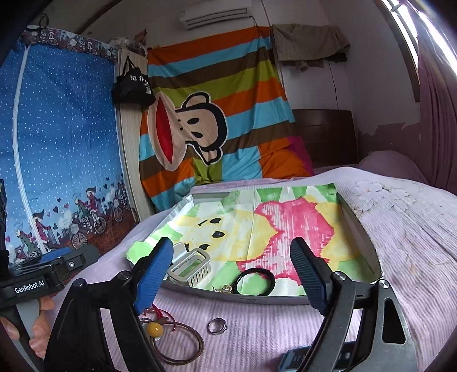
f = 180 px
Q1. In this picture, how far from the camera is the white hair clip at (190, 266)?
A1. 21.4 centimeters

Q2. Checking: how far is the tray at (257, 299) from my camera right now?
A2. 15.9 centimeters

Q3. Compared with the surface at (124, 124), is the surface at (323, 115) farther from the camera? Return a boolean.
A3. true

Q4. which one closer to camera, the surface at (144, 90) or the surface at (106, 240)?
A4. the surface at (106, 240)

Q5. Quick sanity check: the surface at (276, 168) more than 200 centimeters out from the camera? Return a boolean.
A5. false

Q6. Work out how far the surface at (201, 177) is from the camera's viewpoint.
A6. 122.8 centimeters

